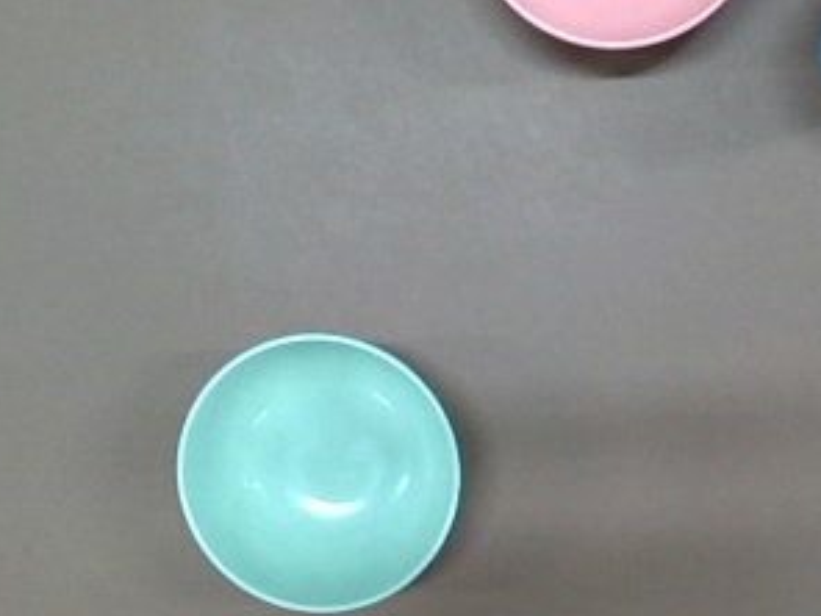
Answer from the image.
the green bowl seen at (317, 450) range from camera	22.0 in
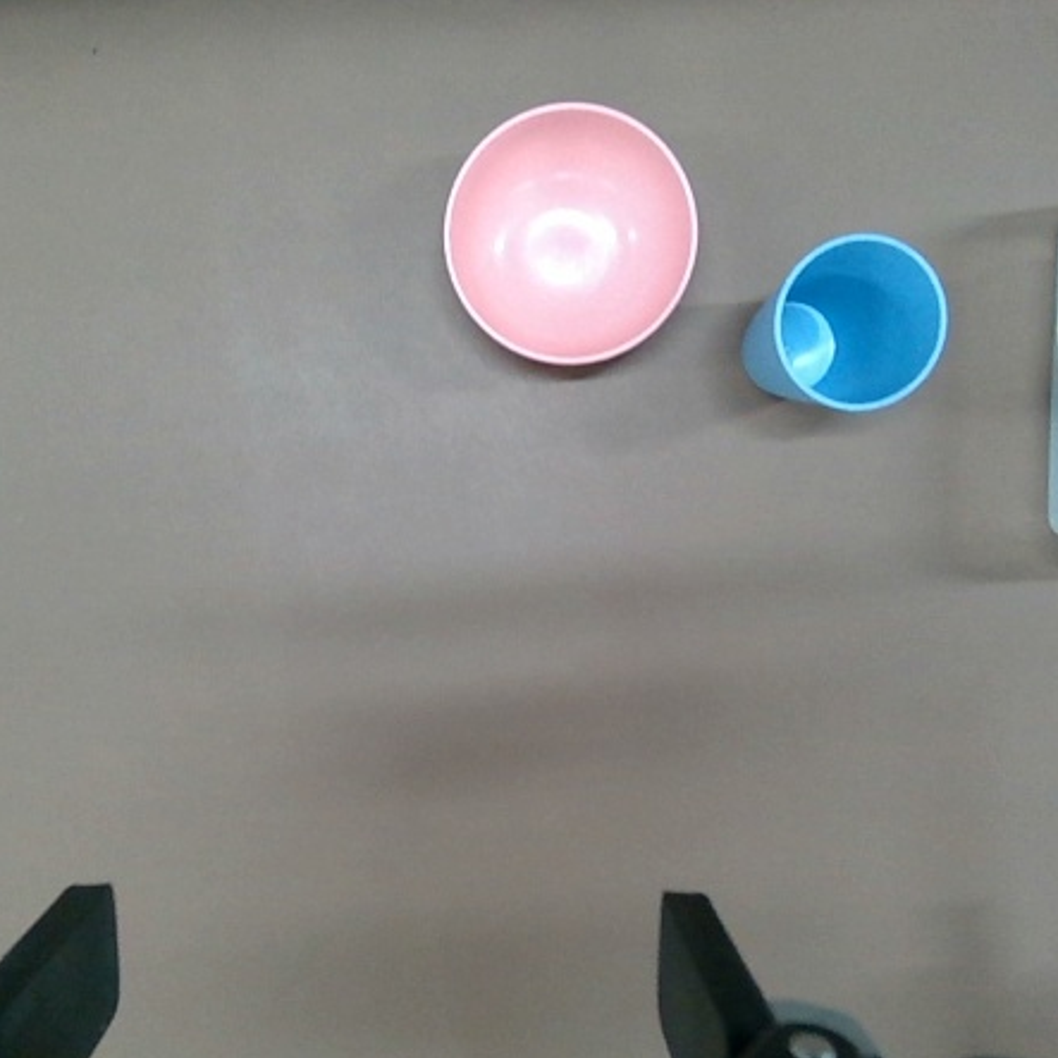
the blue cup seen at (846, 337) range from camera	20.8 in
